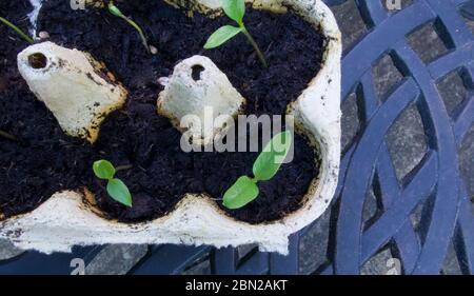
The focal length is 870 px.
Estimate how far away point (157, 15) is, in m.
0.311
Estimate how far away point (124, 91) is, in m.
0.301
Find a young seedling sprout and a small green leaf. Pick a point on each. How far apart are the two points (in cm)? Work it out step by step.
Young seedling sprout: at (259, 172), depth ≈ 27.8 cm
Small green leaf: at (272, 156), depth ≈ 27.5 cm
Difference across the image ≈ 0.6 cm
Depth difference = 27.8 - 27.5 = 0.3 cm
Straight-line distance = sqrt(difference across the image^2 + depth difference^2) = sqrt(0.6^2 + 0.3^2) = 0.7 cm
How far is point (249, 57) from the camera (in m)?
0.306
